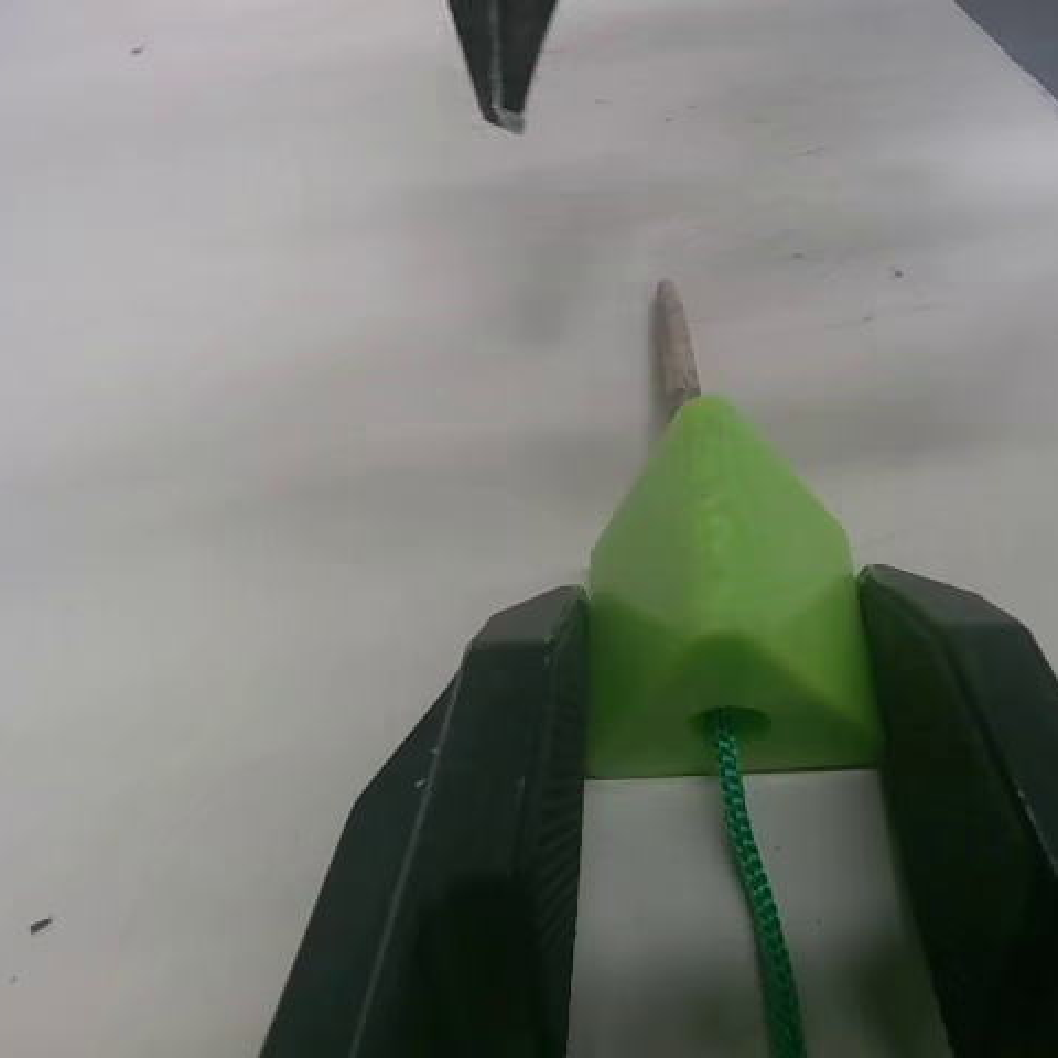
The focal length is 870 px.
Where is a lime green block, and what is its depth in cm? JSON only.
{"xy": [724, 596], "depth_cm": 8.0}
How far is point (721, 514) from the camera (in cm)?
8.6
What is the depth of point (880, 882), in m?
0.086
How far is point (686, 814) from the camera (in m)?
0.091
